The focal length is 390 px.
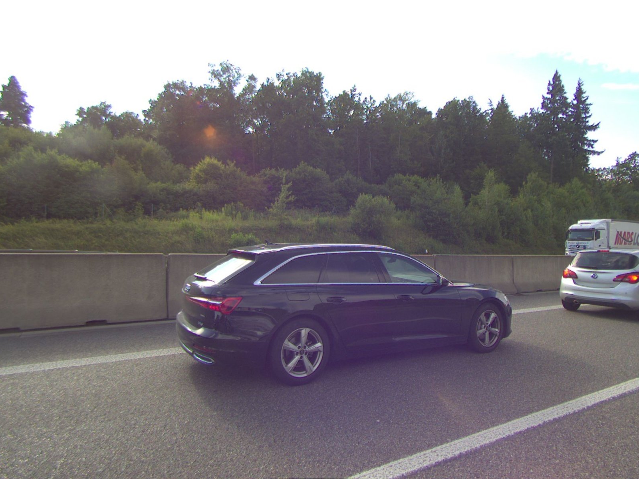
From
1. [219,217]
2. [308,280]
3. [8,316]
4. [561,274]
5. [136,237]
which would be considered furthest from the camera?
[219,217]

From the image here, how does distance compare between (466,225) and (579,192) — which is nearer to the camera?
(466,225)

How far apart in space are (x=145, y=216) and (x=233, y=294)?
104ft

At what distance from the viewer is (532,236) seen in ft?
167

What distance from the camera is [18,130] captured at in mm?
49421

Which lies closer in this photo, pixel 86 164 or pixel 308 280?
pixel 308 280

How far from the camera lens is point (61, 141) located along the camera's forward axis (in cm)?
4793

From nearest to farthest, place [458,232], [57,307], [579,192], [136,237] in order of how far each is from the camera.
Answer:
[57,307] < [136,237] < [458,232] < [579,192]

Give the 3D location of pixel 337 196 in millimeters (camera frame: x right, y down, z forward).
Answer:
(2136, -4762, 46031)

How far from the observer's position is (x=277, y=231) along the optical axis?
33.3 m

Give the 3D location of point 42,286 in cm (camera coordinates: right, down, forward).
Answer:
(-449, 73, 635)

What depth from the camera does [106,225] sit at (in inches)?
1059

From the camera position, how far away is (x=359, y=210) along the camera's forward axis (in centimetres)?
3760

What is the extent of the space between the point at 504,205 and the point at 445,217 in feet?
39.2

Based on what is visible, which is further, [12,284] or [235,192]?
[235,192]

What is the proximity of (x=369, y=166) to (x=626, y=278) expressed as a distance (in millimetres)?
69132

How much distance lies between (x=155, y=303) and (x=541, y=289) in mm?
11677

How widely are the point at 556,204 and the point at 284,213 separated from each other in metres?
45.9

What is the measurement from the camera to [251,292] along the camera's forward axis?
3.89m

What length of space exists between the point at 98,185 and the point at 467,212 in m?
38.1

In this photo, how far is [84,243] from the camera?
81.5ft

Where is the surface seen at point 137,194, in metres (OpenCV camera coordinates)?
(-17.31, -4.09, 37.31)

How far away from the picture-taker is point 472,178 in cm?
7483
